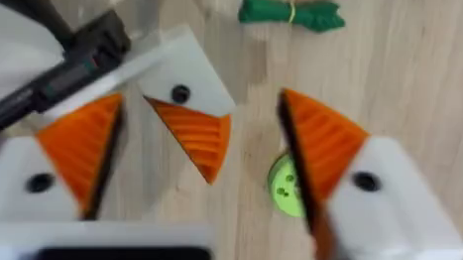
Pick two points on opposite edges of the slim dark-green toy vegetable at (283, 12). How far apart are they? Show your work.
Actual size ≈ 9.7 cm
Endpoints: (240, 9), (341, 18)
Size in pixels = √((341 - 240)² + (18 - 9)²) = 101 px
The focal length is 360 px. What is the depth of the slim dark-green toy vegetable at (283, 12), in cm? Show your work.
Distance from the camera = focal length · actual size / size in pixels = 360 · 9.7 / 101 = 34.6 cm
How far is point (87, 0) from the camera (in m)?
0.352
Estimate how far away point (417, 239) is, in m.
0.098
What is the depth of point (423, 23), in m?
0.389
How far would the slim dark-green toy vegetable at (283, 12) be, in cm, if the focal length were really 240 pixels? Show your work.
Distance from the camera = focal length · actual size / size in pixels = 240 · 9.7 / 101 = 23.0 cm
